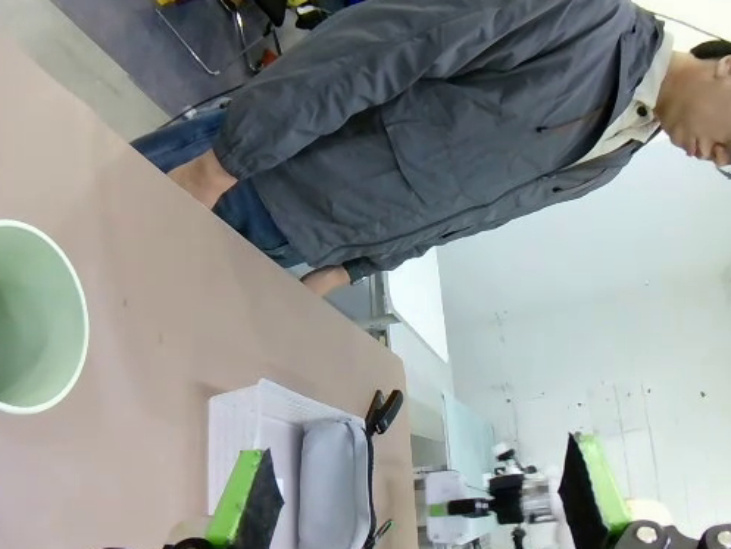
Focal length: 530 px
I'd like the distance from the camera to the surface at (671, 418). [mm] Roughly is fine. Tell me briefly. 2894 millimetres, roughly.
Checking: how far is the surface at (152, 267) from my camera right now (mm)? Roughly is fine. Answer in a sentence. I'd estimate 527 millimetres.
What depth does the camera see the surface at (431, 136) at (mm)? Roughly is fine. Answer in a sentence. It's about 674 millimetres away.
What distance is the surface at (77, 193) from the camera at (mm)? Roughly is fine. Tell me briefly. Looks like 443 millimetres.
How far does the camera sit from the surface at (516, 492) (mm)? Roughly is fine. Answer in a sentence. The camera is 872 millimetres from the surface at (516, 492).
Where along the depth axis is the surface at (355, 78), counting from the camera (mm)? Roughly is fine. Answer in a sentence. That's 580 millimetres.
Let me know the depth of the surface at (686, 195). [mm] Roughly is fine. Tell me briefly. Somewhere near 2617 millimetres.
